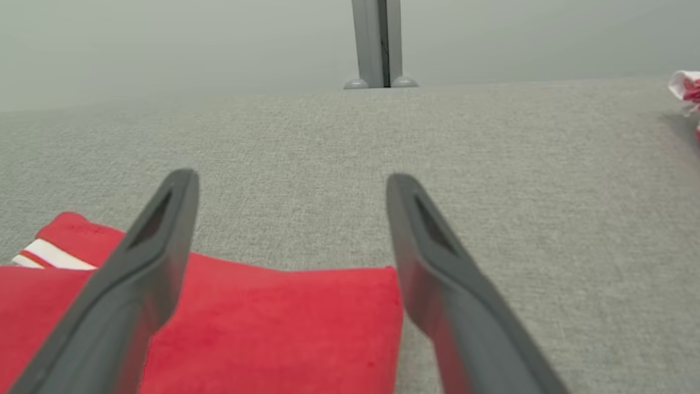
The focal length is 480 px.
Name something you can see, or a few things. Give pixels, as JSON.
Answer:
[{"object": "garment", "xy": [222, 391]}]

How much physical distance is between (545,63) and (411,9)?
0.195 m

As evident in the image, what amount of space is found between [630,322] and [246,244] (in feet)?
0.559

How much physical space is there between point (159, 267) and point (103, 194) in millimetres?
255

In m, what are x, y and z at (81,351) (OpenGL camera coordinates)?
(-0.037, -0.021, -0.064)

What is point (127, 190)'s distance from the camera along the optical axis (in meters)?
0.300

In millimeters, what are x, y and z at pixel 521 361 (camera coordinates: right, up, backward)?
(23, -22, -69)

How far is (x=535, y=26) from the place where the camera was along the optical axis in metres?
0.634

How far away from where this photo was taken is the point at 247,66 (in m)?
0.722

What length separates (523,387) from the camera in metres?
0.066

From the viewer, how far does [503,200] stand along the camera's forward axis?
262 millimetres

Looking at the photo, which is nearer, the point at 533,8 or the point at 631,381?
the point at 631,381

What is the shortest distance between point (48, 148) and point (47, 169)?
0.044 meters

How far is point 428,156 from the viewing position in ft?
0.995

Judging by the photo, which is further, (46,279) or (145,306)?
(46,279)

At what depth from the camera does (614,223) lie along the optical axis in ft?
0.794

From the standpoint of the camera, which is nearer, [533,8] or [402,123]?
[402,123]

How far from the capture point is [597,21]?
61.9cm
